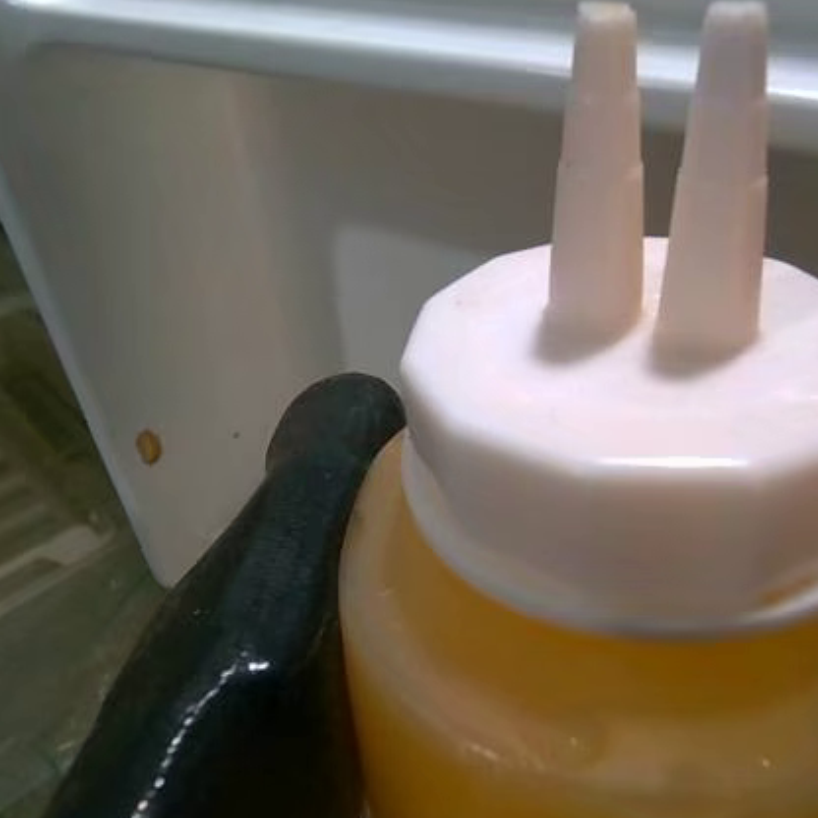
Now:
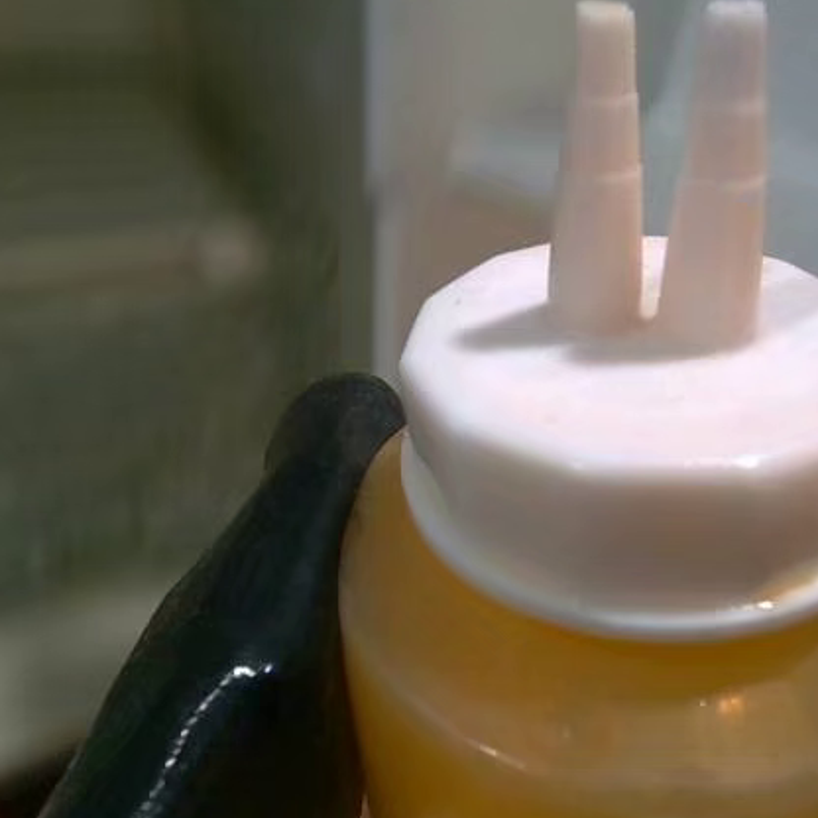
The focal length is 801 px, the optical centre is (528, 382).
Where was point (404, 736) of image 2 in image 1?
on the gripper
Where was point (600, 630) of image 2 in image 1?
moved
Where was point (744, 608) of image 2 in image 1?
moved
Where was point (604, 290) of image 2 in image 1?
moved
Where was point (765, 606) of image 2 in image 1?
moved
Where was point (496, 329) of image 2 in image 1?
moved
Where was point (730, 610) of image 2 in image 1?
moved
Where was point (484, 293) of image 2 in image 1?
on the gripper
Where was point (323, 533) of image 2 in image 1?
on the gripper
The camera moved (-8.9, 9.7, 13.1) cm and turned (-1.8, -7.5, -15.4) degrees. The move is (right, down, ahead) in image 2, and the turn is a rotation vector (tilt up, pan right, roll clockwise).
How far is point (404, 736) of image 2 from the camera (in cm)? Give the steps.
In image 1: it moves with the camera, so can't triangulate
Depth ≈ 5.8 cm
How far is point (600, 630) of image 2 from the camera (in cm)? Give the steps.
In image 1: it moved, so can't triangulate
Depth ≈ 5.5 cm
